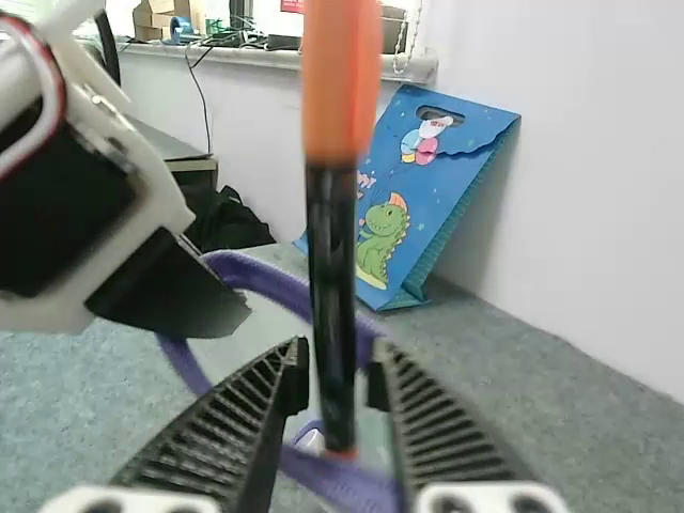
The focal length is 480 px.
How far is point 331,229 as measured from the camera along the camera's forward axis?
103 mm

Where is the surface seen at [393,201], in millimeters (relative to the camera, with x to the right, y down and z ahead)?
(50, -67, 581)

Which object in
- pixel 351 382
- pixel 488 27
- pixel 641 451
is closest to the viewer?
pixel 351 382

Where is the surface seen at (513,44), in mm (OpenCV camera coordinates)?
(171, -227, 515)

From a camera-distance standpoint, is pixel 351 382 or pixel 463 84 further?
pixel 463 84

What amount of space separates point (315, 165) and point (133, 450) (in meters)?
0.305

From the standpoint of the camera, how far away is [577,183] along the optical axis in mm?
480

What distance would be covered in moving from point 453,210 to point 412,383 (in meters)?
0.433

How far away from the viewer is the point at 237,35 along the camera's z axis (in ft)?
3.718

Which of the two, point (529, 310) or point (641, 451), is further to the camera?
point (529, 310)

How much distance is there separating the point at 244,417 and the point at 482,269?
1.716 ft

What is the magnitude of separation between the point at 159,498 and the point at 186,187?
1.120m

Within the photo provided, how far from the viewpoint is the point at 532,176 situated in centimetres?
51.6

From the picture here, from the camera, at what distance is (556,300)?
51.7 cm

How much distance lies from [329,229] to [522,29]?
499 mm

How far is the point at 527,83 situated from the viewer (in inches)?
20.01

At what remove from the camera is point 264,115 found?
97.5 cm

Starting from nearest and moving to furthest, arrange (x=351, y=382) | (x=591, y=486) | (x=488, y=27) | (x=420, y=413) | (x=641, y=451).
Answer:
(x=420, y=413)
(x=351, y=382)
(x=591, y=486)
(x=641, y=451)
(x=488, y=27)

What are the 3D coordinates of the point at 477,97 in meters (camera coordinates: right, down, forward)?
(0.144, -0.185, 0.561)

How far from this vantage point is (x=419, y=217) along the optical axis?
54.4 cm

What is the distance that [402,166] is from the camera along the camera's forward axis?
0.595 meters

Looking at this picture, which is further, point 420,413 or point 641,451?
point 641,451

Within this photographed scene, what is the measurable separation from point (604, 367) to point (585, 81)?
0.910ft
